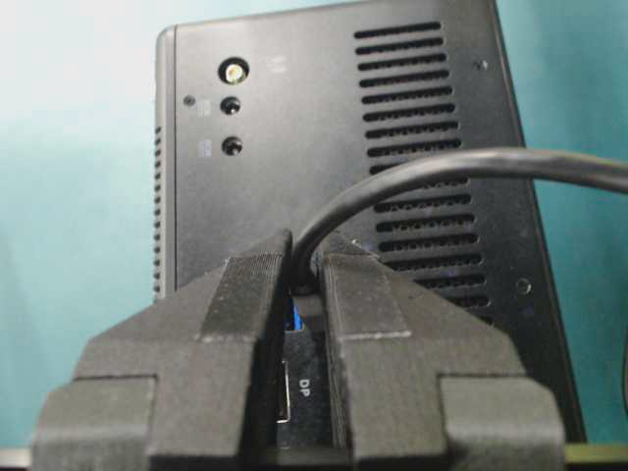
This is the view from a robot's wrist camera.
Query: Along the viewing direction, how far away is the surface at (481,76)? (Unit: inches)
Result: That's 8.2in.
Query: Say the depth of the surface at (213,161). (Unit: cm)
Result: I'd say 20.7cm.
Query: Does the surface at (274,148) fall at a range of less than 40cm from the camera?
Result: Yes.
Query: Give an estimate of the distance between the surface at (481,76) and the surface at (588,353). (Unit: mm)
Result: About 214mm apart.
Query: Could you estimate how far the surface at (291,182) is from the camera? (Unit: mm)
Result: 202mm from the camera.
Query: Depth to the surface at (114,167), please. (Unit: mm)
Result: Estimated at 416mm.
